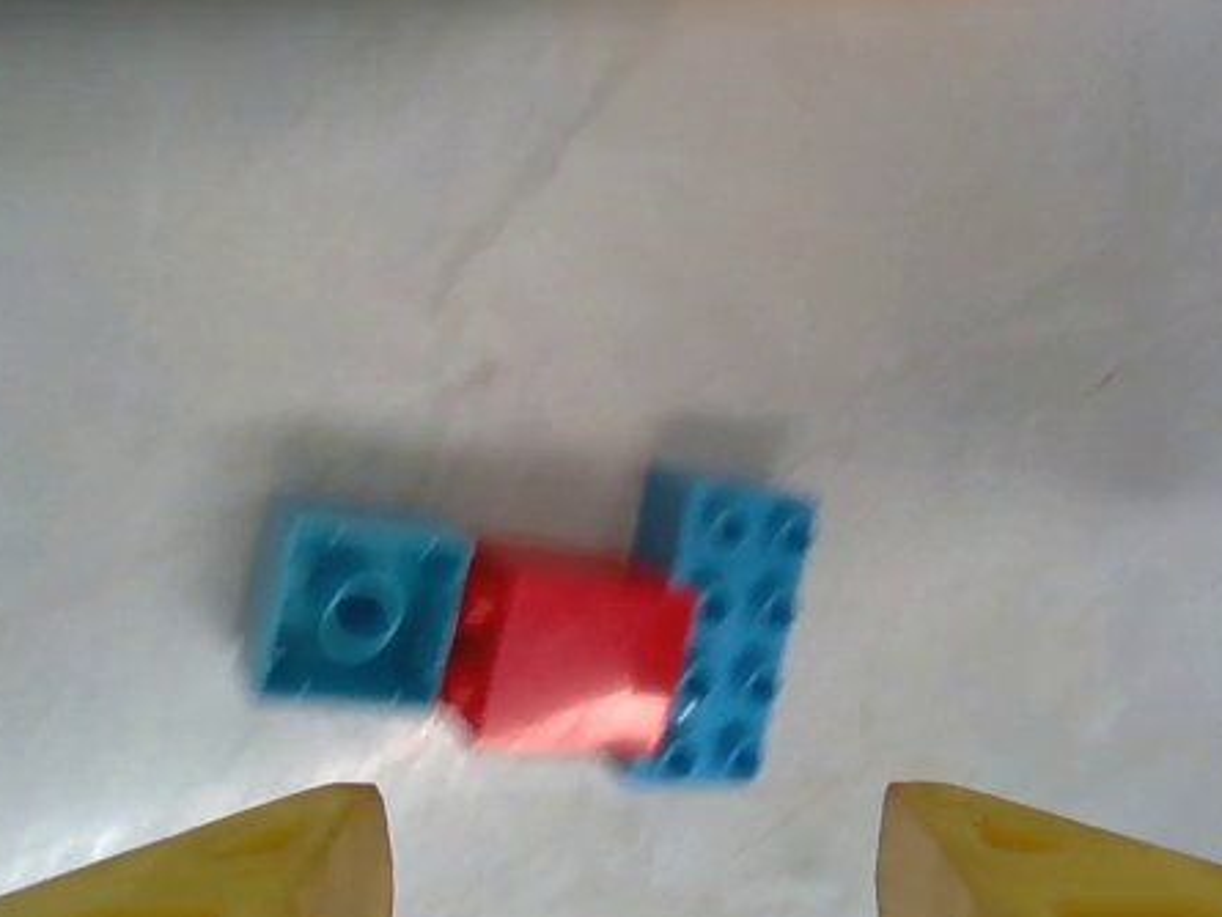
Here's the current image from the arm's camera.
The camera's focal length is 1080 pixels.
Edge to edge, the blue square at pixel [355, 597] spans 3.4 centimetres.
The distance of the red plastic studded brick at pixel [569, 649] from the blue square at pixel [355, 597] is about 3.8 centimetres.
